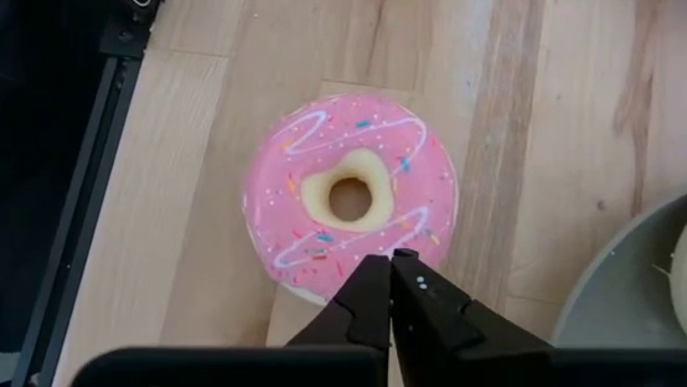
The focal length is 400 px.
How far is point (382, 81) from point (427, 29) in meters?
0.031

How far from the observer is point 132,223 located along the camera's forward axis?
18.2 centimetres

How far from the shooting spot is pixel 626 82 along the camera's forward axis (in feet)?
0.537

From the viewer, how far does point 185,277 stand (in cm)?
17.5

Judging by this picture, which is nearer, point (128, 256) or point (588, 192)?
point (588, 192)

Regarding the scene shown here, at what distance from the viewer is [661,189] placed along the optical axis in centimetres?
15.5

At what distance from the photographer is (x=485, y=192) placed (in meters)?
0.164

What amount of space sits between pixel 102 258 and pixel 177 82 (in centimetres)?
8.8

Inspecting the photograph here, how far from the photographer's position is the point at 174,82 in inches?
7.57

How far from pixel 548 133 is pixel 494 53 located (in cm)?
4.2

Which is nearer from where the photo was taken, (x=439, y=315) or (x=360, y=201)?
(x=439, y=315)

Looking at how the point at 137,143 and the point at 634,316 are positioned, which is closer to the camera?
the point at 634,316

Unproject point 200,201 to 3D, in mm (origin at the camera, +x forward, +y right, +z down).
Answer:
(180, -64, 4)

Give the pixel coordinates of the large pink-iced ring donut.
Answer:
[351, 197]

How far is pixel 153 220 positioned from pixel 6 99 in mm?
334

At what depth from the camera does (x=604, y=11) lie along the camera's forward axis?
0.170 metres

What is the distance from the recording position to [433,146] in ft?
0.476

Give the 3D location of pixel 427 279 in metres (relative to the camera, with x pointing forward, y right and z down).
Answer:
(0.084, 0.018, 0.018)
